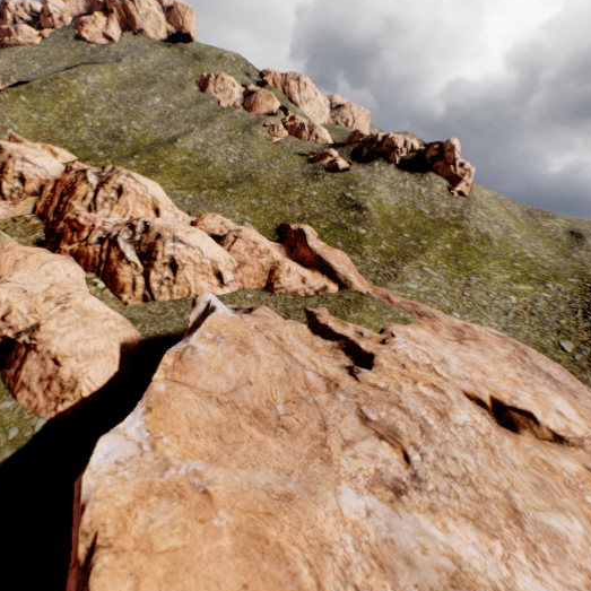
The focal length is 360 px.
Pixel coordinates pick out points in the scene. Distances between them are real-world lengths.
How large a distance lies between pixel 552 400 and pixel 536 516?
12367 millimetres

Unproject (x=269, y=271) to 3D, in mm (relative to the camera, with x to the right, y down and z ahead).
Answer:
(-2964, -2694, 39943)

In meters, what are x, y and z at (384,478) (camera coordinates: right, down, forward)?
(3.92, 8.11, 16.72)

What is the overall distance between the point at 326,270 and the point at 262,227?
14.8 meters

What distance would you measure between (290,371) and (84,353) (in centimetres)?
1543

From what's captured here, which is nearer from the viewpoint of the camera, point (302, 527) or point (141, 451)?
point (302, 527)

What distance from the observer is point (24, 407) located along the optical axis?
23.3 metres

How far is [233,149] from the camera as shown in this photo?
246 feet

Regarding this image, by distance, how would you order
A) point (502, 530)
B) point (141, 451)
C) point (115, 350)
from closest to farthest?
point (141, 451)
point (502, 530)
point (115, 350)

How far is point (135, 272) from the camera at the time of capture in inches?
1358

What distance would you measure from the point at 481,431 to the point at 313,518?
39.8 ft

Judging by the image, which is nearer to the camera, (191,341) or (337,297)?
(191,341)

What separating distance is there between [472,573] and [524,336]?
30.3 meters

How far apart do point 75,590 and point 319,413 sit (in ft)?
41.3

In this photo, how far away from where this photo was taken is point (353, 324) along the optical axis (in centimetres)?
3277

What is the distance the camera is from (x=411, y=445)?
18.5m

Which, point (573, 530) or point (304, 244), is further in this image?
point (304, 244)

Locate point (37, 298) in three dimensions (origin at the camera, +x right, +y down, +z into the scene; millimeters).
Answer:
(-20957, 254, 28036)

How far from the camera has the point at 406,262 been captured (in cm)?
4686

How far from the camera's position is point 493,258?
5204cm

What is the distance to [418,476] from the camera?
17.1 meters

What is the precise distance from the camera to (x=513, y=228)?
64.9 meters

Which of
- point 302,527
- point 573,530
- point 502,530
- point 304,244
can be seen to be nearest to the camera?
point 302,527
